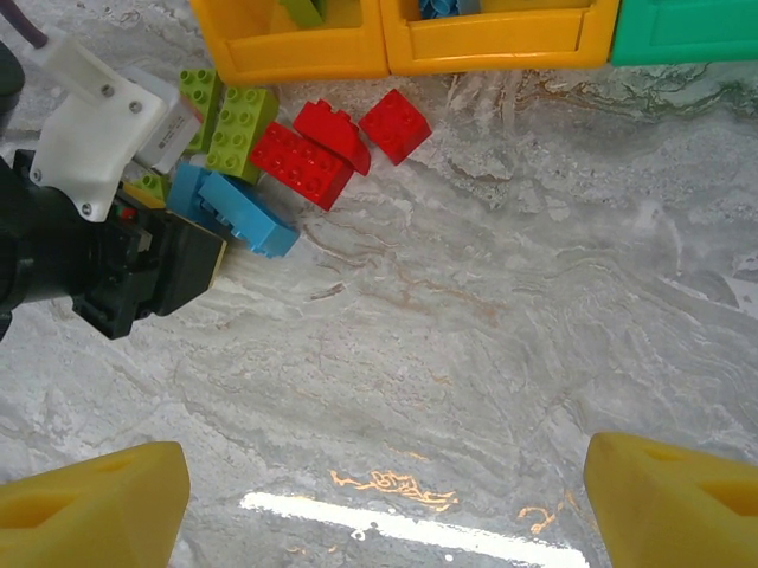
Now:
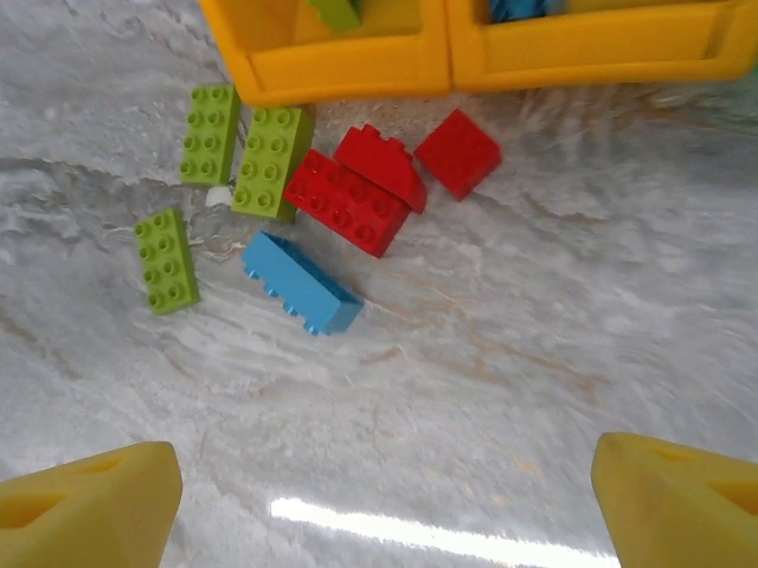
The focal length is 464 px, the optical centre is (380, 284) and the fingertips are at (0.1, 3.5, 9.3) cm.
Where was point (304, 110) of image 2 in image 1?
[270, 90]
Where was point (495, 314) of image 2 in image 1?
[420, 255]
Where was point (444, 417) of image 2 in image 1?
[377, 341]
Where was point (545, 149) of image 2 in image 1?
[465, 124]
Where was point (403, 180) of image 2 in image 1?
[346, 143]
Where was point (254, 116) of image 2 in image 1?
[227, 93]
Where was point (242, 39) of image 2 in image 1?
[222, 28]
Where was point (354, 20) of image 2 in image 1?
[318, 19]
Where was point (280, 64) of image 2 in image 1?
[252, 49]
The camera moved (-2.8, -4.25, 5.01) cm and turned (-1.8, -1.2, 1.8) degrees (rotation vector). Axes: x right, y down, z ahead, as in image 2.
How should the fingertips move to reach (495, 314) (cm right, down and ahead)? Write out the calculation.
Match in image 1: (420, 255)
Lens distortion: small
Corrected for the turn = (420, 255) rotated by (1.8, 1.2, -1.8) degrees = (429, 239)
Parallax in y = 239 - 314 = -75 px
Pixels from centre = 239 - 284 = -45 px
Depth = (focal length · move down - pixels from centre · move ahead) / parallax = (464 · (-4.25) - (-45) · 5.01) / (-75) = (-1972 - (-225.45)) / (-75) = -1746.55 / (-75) = 23.3 cm
Right of the camera = (x - centre x) · depth / focal length = (495 - 380) · 23.3 / 464 = 5.8 cm
Down from the camera = (y - centre y) · depth / focal length = (314 - 284) · 23.3 / 464 = 1.5 cm
From the fingertips = (right, down, depth) - fingertips = (5.8, 1.5, 23.3) - (0.1, 3.5, 9.3) = (5.7, -2.0, 14.0) cm
Would closing now pinch that exact spot? no
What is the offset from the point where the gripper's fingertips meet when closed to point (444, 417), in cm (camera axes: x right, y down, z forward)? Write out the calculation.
Match in image 1: (377, 341)
Lens distortion: small
Corrected for the turn = (377, 341) rotated by (1.8, 1.2, -1.8) degrees = (388, 326)
Parallax in y = 326 - 417 = -91 px
Pixels from centre = 326 - 284 = 42 px
Depth = (focal length · move down - pixels from centre · move ahead) / parallax = (464 · (-4.25) - 42 · 5.01) / (-91) = (-1972 - 210.42) / (-91) = -2182.42 / (-91) = 24.0 cm
Right of the camera = (x - centre x) · depth / focal length = (444 - 380) · 24.0 / 464 = 3.3 cm
Down from the camera = (y - centre y) · depth / focal length = (417 - 284) · 24.0 / 464 = 6.9 cm
From the fingertips = (right, down, depth) - fingertips = (3.3, 6.9, 24.0) - (0.1, 3.5, 9.3) = (3.2, 3.4, 14.7) cm
Would closing now pinch that exact spot? no
